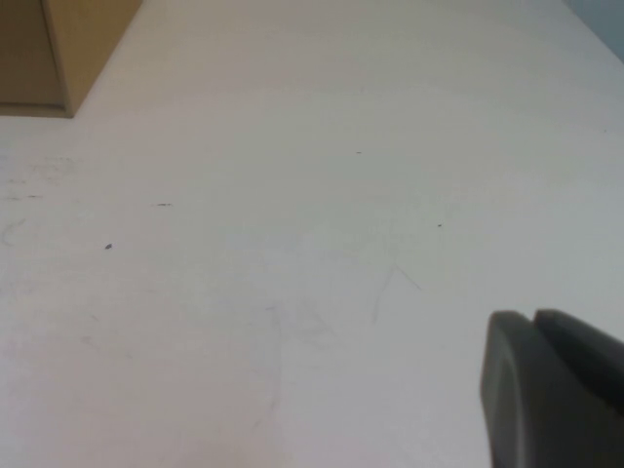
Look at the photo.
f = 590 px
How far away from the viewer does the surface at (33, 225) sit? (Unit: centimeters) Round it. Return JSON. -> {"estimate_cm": 34}
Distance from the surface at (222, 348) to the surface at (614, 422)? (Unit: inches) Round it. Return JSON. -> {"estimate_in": 9}
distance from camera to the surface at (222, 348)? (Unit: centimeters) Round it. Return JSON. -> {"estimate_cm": 28}
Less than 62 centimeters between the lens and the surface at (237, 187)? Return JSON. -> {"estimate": true}
